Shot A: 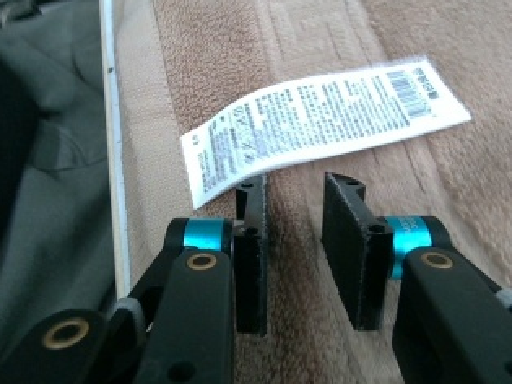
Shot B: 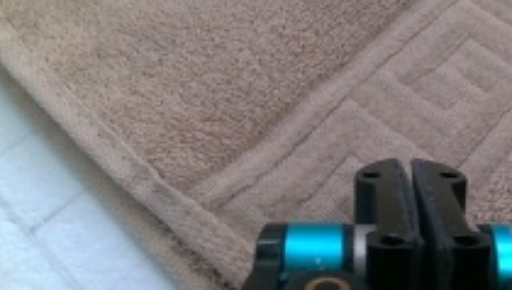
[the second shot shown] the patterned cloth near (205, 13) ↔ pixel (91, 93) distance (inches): 1.5
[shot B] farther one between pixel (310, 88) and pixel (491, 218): pixel (310, 88)
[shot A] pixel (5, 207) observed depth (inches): 7.8
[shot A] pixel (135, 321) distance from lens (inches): 2.5
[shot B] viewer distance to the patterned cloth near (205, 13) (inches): 6.2
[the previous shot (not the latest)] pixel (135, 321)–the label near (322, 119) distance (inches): 5.0
